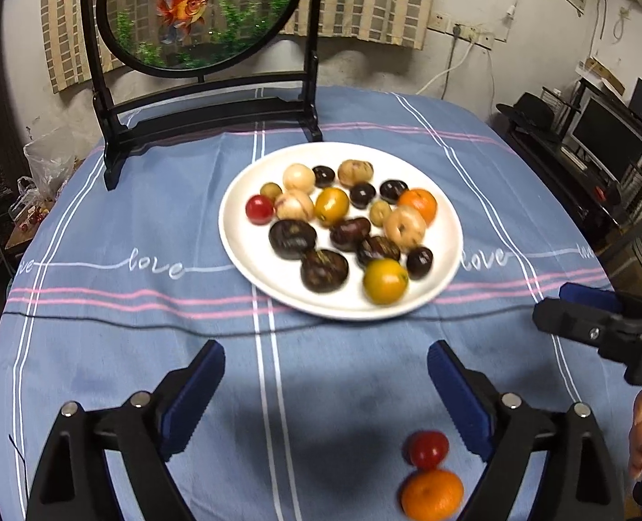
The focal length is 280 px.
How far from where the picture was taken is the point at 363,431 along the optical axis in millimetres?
186

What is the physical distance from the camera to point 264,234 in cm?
28.8

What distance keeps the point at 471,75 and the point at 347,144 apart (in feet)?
3.531

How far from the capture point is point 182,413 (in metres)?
0.071

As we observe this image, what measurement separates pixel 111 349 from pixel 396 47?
1.220 m

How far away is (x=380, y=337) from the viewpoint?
0.236m

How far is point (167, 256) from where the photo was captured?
26.7 cm

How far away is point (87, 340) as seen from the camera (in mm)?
196

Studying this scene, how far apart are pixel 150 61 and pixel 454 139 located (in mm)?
532

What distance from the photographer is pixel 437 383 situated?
0.320 ft

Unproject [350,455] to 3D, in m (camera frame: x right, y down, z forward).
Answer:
(0.022, 0.147, 0.173)

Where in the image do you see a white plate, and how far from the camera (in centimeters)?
(243,249), 26.0 centimeters

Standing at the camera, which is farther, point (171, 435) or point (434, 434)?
point (434, 434)

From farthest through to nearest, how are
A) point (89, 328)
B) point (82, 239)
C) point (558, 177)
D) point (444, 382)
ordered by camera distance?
point (558, 177) → point (82, 239) → point (89, 328) → point (444, 382)

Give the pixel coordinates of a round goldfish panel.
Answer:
[198,22]

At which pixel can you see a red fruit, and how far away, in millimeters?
[427, 449], 156 millimeters

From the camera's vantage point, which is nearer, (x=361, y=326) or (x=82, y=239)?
(x=361, y=326)

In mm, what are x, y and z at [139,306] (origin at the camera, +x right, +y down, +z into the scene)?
(-173, 43, 225)

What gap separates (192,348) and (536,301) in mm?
367

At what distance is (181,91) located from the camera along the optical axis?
33.5cm
